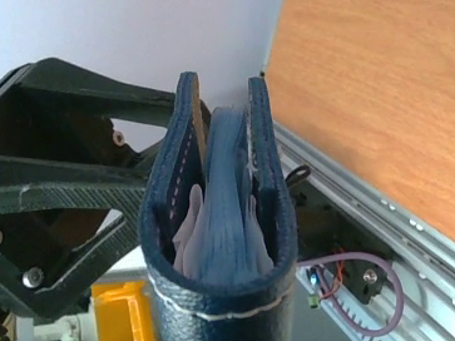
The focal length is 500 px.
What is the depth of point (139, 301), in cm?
99.0
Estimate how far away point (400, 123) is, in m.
0.50
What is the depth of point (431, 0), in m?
0.46
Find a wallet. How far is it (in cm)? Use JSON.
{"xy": [216, 228], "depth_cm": 6.5}
